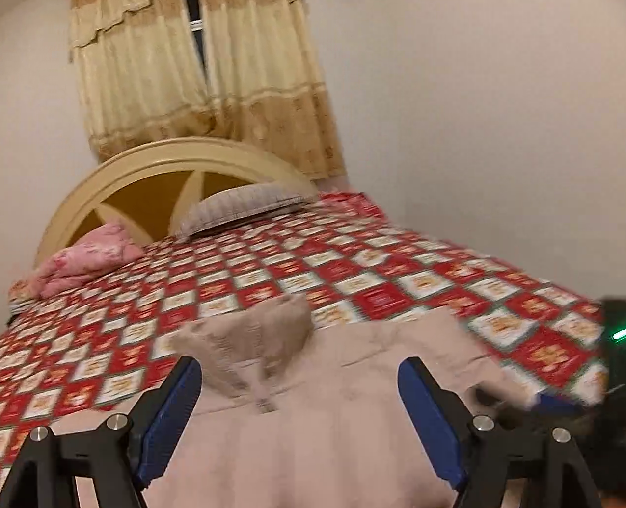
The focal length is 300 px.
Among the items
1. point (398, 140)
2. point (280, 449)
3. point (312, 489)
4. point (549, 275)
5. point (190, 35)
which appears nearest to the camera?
point (312, 489)

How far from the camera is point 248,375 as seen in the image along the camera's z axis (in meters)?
0.33

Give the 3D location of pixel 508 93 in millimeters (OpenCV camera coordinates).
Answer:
(831, -697, 961)

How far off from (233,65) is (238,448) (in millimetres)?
1765

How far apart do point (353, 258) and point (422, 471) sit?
22.41 inches

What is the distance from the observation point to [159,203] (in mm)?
1436

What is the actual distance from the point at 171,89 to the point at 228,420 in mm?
1679

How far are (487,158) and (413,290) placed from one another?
1.10 m

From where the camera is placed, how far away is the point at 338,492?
171 mm

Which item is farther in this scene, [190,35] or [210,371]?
[190,35]

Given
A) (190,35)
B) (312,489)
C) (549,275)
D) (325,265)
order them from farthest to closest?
(190,35), (549,275), (325,265), (312,489)

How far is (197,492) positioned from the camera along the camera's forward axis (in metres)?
0.17

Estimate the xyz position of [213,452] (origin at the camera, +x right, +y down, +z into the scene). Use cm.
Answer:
(-8.9, 17.9, 22.2)

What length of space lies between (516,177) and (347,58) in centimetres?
125.9

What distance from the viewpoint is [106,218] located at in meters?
1.35

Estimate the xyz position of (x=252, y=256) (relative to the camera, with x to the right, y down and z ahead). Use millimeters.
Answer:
(-176, 7, 878)

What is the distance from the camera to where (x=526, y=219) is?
1.11m

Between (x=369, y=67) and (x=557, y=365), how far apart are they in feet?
6.48

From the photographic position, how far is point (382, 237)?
0.83m

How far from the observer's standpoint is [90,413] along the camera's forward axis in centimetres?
30.9

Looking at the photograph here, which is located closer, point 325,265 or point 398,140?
point 325,265

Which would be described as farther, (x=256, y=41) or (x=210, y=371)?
(x=256, y=41)

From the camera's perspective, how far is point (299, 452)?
0.724 ft
